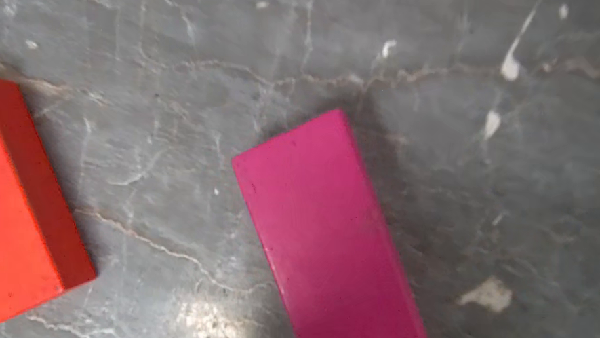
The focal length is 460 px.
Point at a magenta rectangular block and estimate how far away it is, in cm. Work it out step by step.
Position in the image: (329, 254)
Edges: (275, 280), (391, 237)
Size in pixels = sqrt((391 - 275)^2 + (280 - 237)^2) = 124 px
True size: about 2.9 cm
Depth = focal length * true size / size in pixels = 460 * 2.9 / 124 = 10.8 cm
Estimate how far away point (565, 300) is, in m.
0.110
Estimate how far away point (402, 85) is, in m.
0.113
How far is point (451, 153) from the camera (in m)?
0.112
